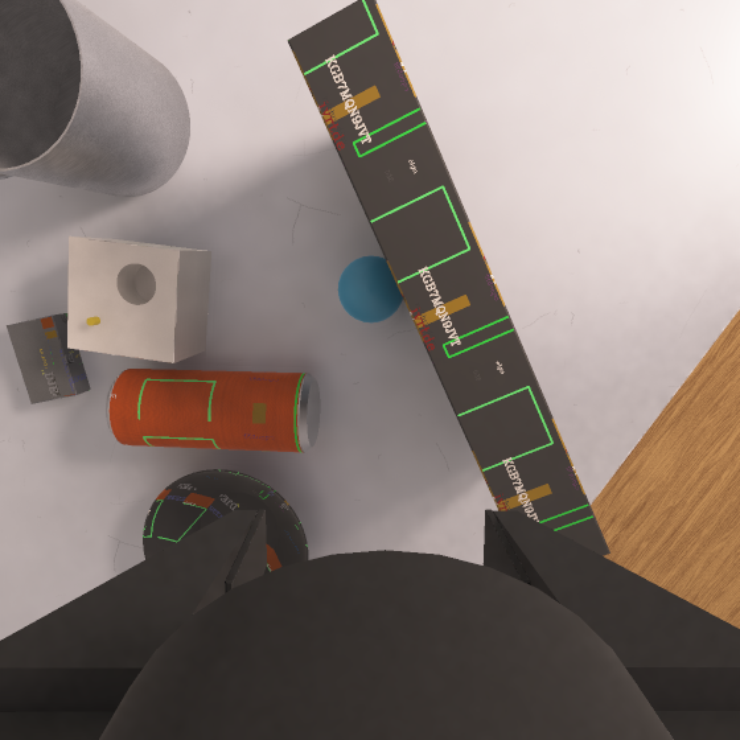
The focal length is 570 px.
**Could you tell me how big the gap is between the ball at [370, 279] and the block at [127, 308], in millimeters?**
94 millimeters

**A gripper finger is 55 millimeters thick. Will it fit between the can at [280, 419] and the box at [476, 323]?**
Yep

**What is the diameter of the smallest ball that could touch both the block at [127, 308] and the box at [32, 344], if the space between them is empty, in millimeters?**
27 millimeters

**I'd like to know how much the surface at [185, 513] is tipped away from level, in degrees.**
43 degrees

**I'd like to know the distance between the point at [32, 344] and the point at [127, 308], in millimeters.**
102 millimeters

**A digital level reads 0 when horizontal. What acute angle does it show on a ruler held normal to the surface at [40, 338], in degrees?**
90 degrees

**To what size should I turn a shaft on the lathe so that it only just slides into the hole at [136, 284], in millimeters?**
26 millimeters

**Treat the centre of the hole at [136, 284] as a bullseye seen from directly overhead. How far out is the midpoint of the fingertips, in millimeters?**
175 millimeters

